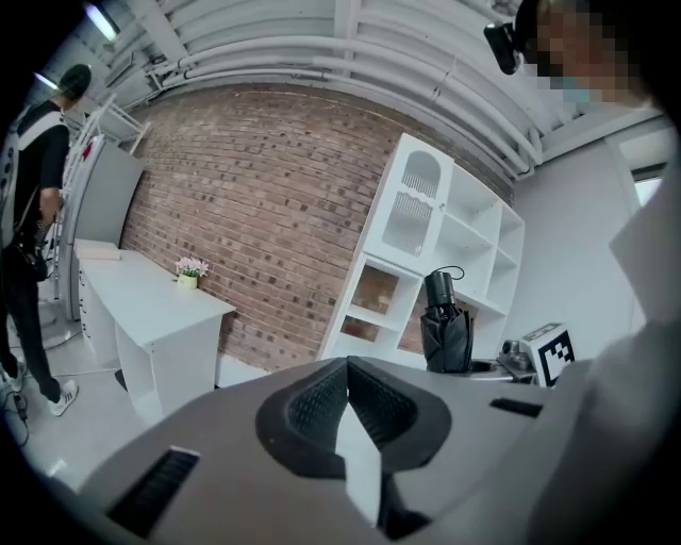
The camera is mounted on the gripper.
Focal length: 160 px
Relative to the camera, the umbrella at [447, 326] sits at a depth of 18 centimeters.
Out of pixel [458, 254] and pixel [410, 297], the one further from the camera is pixel [458, 254].
The distance from the camera to pixel [316, 147] is 88 centimeters.
From the camera, pixel [480, 304] is more distant than pixel [416, 187] by 13 centimeters.
Seen from the camera, pixel [368, 345] lies at a depth of 85 centimeters.
Between pixel [316, 147] and the umbrella at [447, 326], the distance is 116 centimeters.
